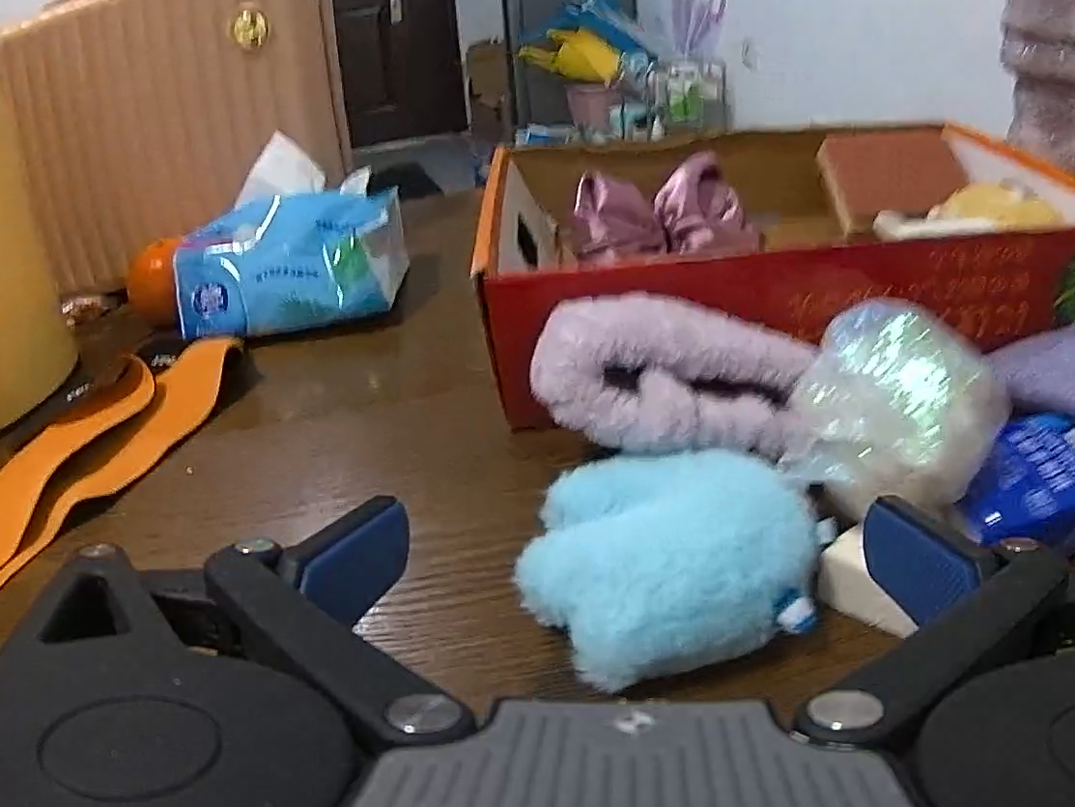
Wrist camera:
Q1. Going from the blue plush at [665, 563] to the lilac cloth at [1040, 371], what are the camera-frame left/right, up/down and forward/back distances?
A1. right 15.0 centimeters, up 4.4 centimeters and forward 7.0 centimeters

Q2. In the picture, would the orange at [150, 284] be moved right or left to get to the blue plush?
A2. right

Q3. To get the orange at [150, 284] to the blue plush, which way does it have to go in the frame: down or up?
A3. down

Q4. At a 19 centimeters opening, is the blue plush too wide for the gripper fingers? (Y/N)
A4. N

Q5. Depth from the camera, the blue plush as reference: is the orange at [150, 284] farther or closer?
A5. farther

